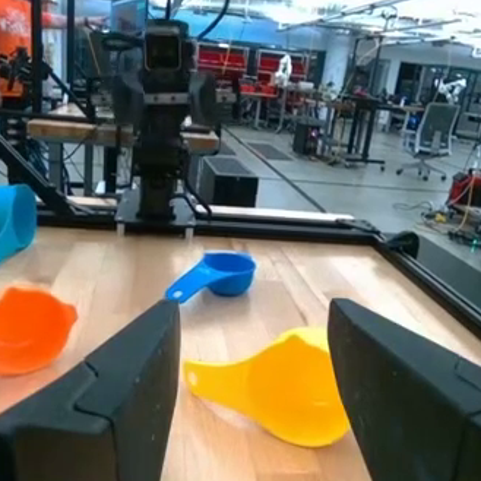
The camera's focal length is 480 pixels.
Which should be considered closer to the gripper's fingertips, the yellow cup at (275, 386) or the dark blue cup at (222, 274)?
the yellow cup

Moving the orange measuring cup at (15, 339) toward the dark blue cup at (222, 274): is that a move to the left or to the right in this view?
right

